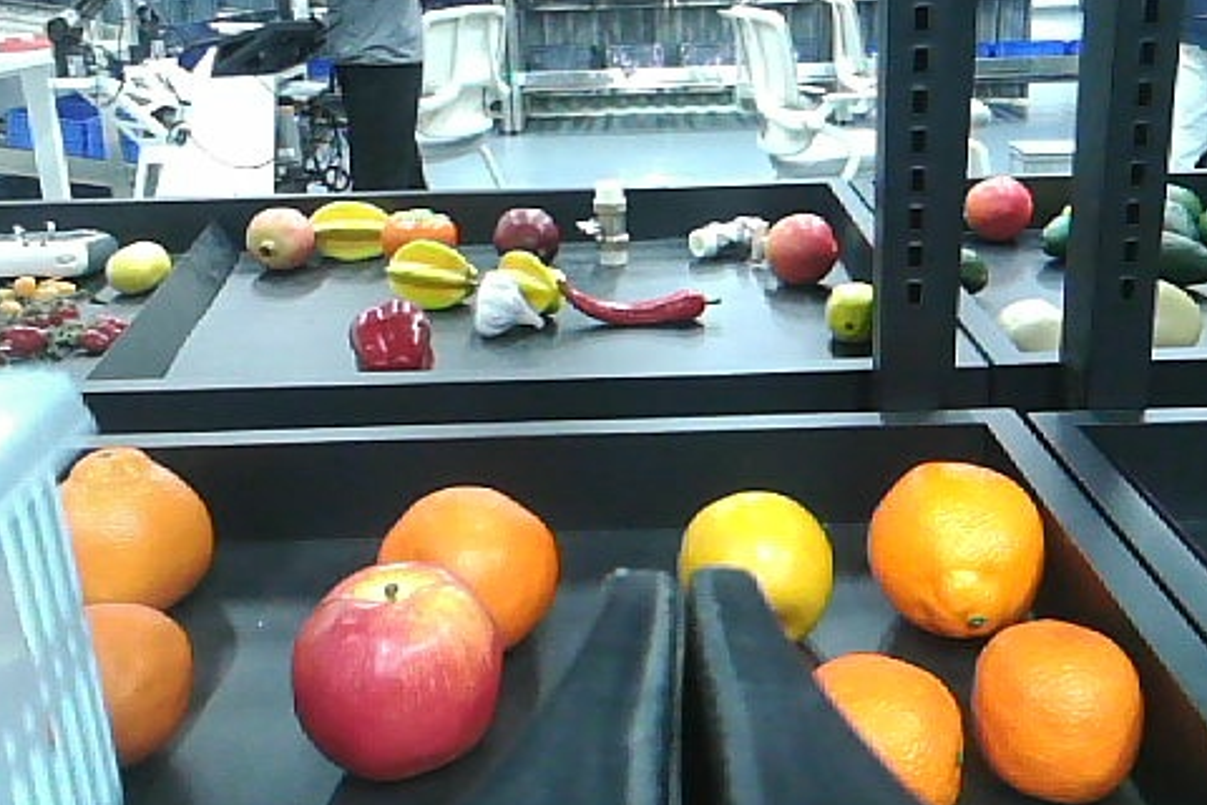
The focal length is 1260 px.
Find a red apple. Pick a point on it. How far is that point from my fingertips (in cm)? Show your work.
Where the fingertips would meet: at (670, 672), depth ≈ 12.0 cm
Red apple: at (803, 245), depth ≈ 138.0 cm
Ahead = object depth − fingertip depth = 138.0 − 12.0 = 126.0 cm
Right of the fingertips ≈ 14.6 cm
Down from the fingertips ≈ -15.2 cm
Total distance = √(ahead² + right² + down²) = √(126.0² + 14.6² + (-15.2)²) = 127.8 cm
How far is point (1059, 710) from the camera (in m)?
0.55
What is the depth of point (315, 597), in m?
0.78
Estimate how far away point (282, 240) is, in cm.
152.3
